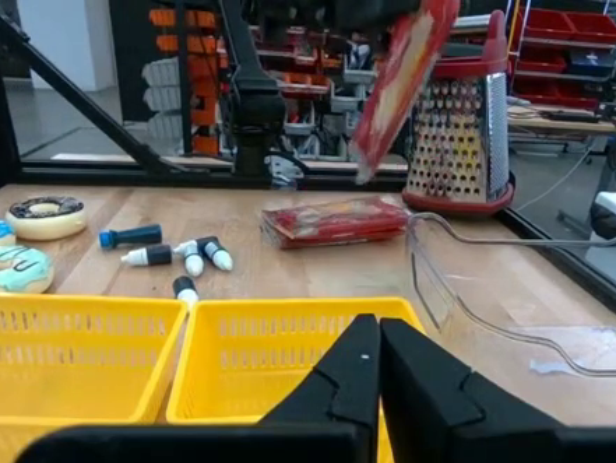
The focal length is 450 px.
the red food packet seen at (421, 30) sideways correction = 6.6 cm to the right.
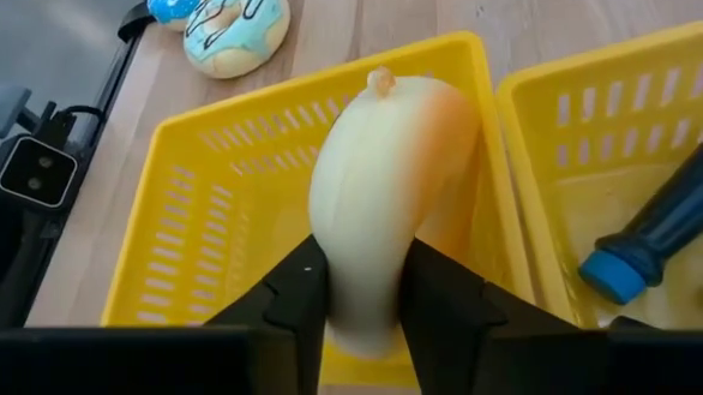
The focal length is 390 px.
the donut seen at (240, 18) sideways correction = 6.4 cm to the left.
